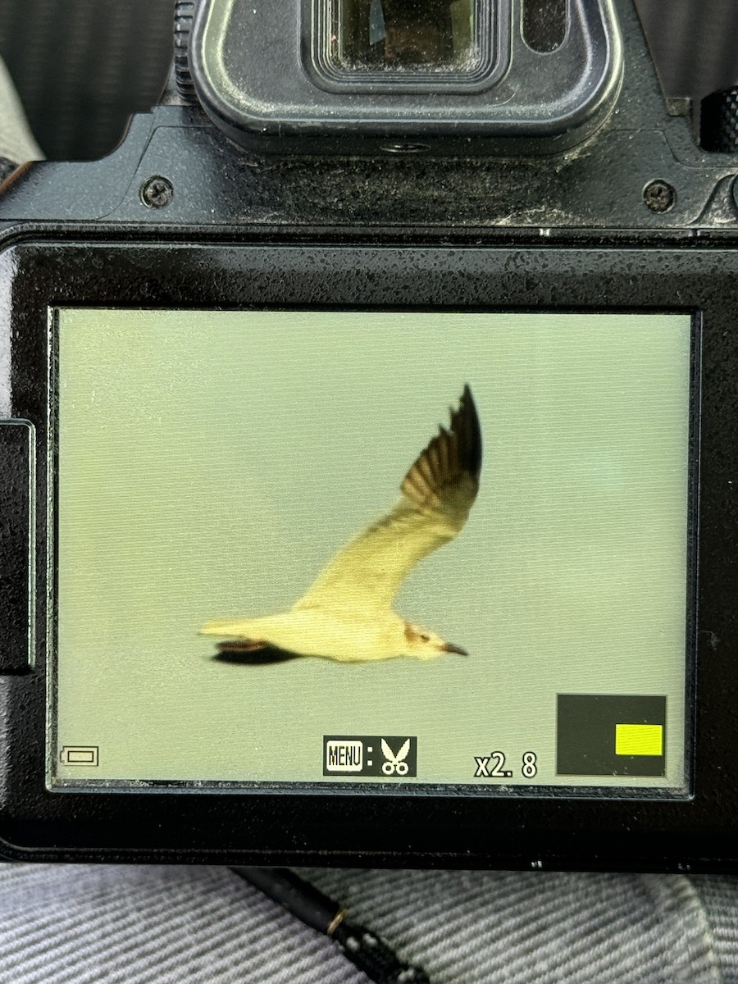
The surface at 680,780 and the photo on lcd screen at 370,545 sit about 3.8 cm from each other.
The surface at 252,706 has a depth from the camera of 14.7 cm.
The camera is separated from the photo on lcd screen at 370,545 by 14.6 cm.
Measured from the camera, the surface at 612,459 is 14.6 cm away.
The distance from the camera to the surface at 439,751 is 14.8 cm.
As the crow flies, the surface at 612,459 to the surface at 439,751 is 3.3 cm.
